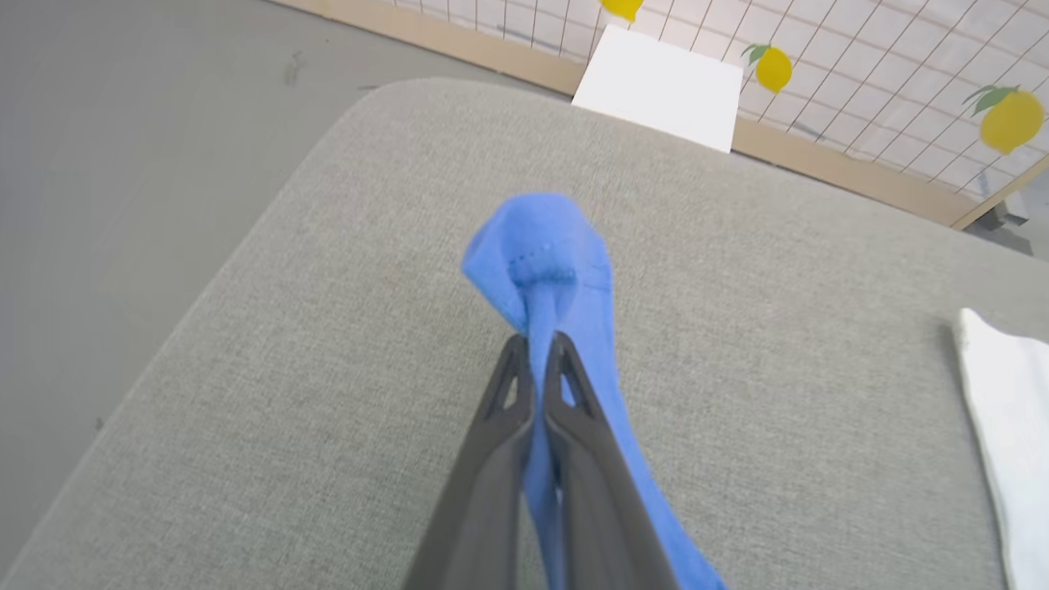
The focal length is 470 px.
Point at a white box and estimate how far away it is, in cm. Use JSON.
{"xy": [662, 85], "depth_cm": 66.2}
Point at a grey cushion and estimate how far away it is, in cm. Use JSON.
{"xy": [291, 419], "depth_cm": 20.0}
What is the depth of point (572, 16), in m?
0.714
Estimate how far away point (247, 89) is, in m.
0.804
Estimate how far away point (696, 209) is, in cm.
26.6
